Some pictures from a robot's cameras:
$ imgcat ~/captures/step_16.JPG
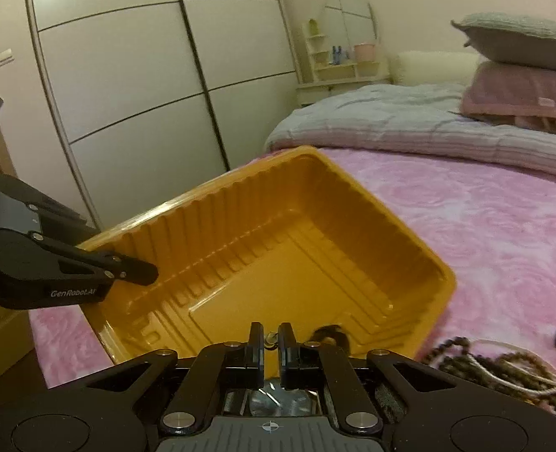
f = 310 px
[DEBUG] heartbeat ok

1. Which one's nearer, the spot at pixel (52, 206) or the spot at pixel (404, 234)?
the spot at pixel (52, 206)
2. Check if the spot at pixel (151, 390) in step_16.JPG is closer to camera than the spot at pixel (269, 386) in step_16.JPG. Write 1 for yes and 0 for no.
1
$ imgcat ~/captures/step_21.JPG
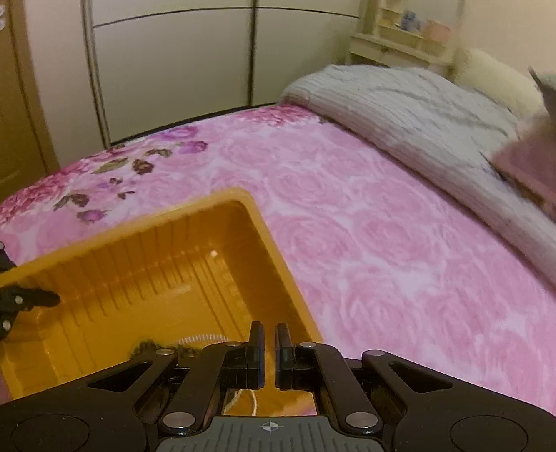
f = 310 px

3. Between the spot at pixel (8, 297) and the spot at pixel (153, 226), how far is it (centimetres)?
roughly 13.7 cm
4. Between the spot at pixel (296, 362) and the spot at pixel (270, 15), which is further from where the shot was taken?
the spot at pixel (270, 15)
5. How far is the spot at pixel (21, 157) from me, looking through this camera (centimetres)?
roughly 103.6 cm
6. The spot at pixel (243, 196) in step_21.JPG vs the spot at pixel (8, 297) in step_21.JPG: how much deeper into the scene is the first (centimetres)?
roughly 11.6 cm
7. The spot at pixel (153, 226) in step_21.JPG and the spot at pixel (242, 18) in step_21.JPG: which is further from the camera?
the spot at pixel (242, 18) in step_21.JPG
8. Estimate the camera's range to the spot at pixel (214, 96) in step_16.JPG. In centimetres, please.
roughly 170.9 cm
